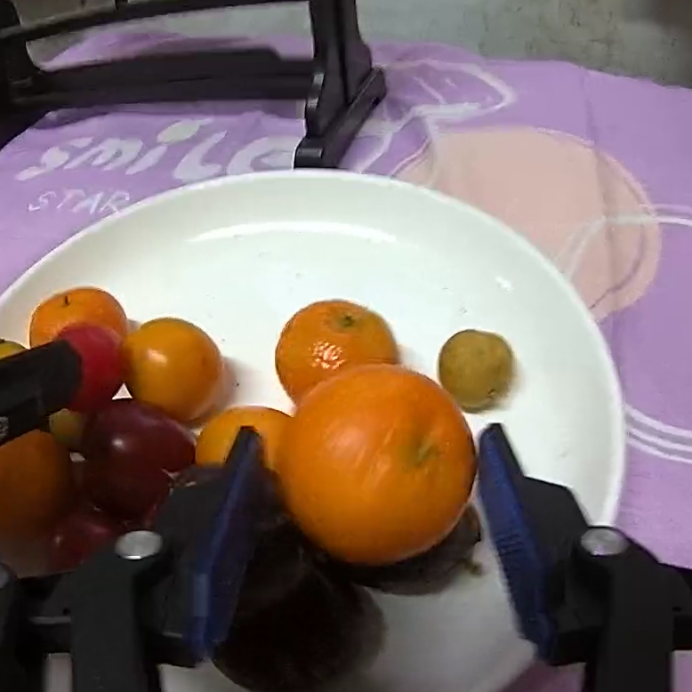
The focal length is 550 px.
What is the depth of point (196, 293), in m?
0.243
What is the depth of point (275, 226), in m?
0.260
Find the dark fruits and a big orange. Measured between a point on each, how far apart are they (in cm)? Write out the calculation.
Dark fruits: at (293, 627), depth ~ 11.7 cm
Big orange: at (377, 462), depth ~ 9.3 cm
Gap across the image ~ 5.6 cm
Depth gap = 11.7 - 9.3 = 2.4 cm
Total distance = sqrt(gap across the image**2 + depth gap**2) = sqrt(5.6**2 + 2.4**2) = 6.1 cm
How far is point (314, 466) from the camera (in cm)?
9.6
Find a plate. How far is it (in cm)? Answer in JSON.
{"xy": [293, 245], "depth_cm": 25.5}
